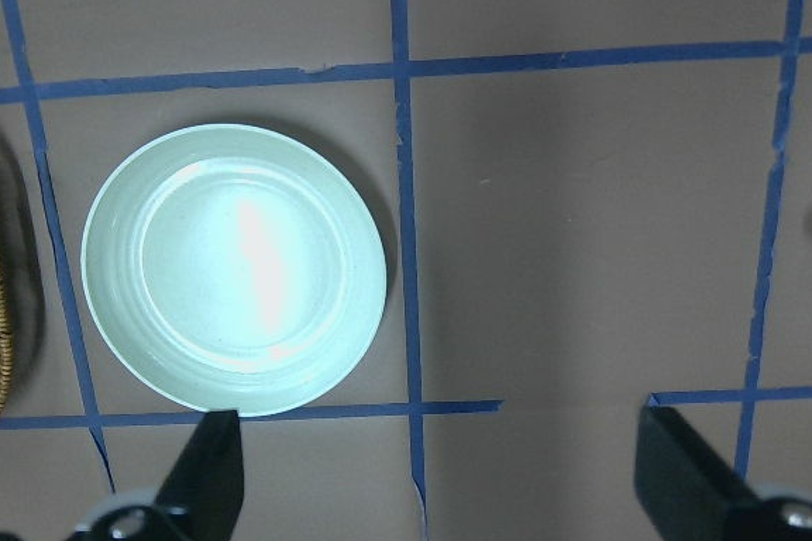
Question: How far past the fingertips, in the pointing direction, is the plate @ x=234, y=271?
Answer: approximately 11.1 inches

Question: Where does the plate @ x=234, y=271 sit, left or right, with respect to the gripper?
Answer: left

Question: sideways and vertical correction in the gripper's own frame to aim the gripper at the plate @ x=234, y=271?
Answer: left by 4.8 inches, down by 1.0 inches

